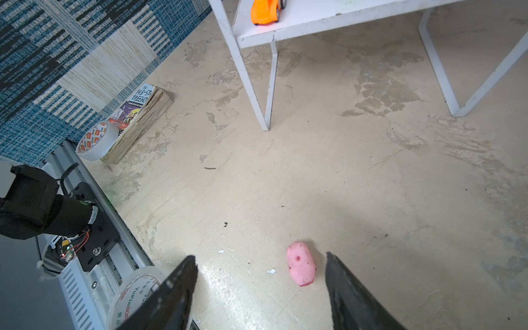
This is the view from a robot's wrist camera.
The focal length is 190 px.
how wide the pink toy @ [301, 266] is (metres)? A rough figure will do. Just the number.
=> 0.03
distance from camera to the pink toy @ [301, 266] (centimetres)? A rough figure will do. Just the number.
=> 22
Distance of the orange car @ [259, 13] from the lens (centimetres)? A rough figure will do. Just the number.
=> 19
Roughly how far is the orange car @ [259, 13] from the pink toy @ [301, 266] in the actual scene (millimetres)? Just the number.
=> 264
